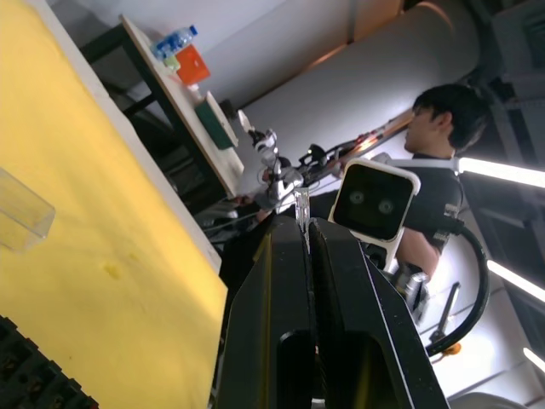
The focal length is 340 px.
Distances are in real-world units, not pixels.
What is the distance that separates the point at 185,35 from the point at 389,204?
1.282 m

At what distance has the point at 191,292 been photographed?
440 mm

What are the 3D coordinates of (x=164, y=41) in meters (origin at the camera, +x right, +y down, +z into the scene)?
(-0.405, -0.614, 1.250)

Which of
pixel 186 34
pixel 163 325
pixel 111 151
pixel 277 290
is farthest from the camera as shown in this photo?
pixel 186 34

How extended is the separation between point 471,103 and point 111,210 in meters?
1.033

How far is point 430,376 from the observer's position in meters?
0.054

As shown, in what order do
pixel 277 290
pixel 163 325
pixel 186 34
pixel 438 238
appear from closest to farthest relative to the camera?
pixel 277 290
pixel 438 238
pixel 163 325
pixel 186 34

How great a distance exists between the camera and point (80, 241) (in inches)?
11.30

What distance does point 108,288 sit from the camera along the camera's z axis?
289 mm

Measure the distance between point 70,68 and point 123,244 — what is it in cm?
30.6

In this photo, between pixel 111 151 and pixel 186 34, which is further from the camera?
pixel 186 34

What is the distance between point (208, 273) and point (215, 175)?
0.742 m

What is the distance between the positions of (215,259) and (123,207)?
0.290m

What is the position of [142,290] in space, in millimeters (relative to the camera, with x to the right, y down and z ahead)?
(-131, 87, 336)

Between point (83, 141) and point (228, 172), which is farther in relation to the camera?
point (228, 172)

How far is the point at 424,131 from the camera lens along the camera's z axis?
3.395ft

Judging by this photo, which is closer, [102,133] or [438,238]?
[438,238]

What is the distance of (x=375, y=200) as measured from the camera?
215 millimetres

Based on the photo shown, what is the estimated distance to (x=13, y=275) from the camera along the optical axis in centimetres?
20.8

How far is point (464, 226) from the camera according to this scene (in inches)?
7.68

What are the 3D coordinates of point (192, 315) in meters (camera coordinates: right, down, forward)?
(-0.097, 0.137, 0.409)

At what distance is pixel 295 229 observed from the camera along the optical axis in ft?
0.273

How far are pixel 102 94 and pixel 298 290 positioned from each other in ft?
2.045
